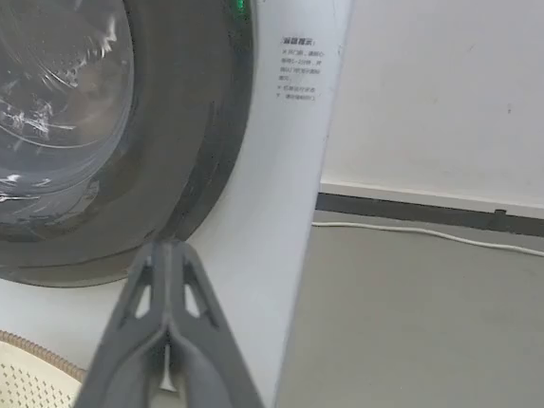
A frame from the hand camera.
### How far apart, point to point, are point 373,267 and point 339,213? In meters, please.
about 0.169 meters

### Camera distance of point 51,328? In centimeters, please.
about 57.1 centimeters

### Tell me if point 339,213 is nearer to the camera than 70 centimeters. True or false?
false

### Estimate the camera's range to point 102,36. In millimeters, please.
about 403 millimeters

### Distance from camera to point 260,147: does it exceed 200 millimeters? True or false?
true

